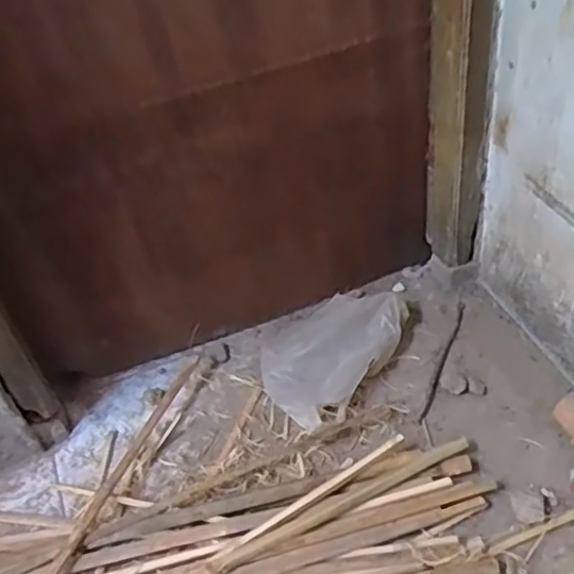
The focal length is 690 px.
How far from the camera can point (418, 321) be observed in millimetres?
1420

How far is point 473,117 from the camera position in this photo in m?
1.234

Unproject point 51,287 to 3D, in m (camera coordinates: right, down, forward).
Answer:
(-0.407, 0.004, 1.245)

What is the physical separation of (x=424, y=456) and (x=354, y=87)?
2.137 ft

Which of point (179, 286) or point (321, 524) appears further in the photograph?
point (179, 286)

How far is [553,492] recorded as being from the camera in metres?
1.065

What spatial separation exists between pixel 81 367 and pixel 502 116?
2.995 feet

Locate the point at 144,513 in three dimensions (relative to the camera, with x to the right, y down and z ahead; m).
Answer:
(-0.238, 0.379, 1.143)

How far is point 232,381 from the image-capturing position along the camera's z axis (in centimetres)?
133.3

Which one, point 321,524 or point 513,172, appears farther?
point 513,172

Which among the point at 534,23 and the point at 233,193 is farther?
the point at 233,193

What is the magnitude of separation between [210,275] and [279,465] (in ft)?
1.317

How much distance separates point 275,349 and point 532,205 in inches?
21.80

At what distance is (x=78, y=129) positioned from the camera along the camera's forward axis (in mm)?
1106

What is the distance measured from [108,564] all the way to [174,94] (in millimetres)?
752

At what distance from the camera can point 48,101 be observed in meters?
1.059

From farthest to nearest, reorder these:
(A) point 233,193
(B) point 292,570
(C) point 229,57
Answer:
(A) point 233,193, (C) point 229,57, (B) point 292,570

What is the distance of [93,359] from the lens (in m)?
1.376

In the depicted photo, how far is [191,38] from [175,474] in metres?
0.714

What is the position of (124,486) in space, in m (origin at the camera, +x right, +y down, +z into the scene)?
(-0.283, 0.350, 1.207)

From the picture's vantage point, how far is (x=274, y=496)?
3.685 feet

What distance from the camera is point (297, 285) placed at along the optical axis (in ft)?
4.790

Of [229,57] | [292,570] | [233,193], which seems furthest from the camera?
[233,193]
